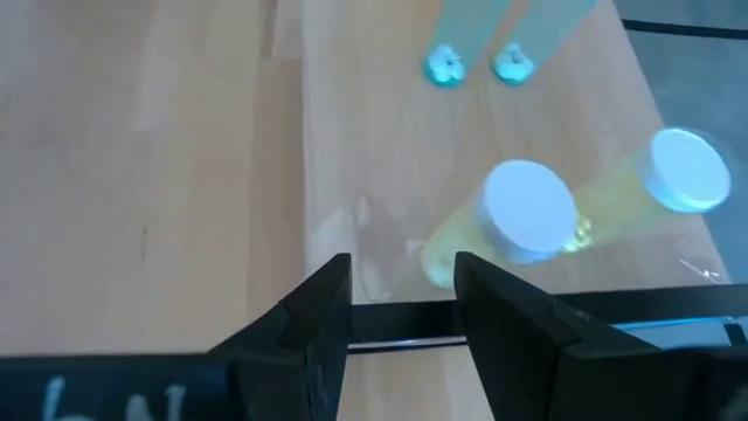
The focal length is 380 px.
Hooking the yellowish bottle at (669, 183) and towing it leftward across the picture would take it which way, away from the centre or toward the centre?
toward the centre
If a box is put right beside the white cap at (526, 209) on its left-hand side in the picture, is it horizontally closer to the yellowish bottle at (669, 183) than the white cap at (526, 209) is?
no
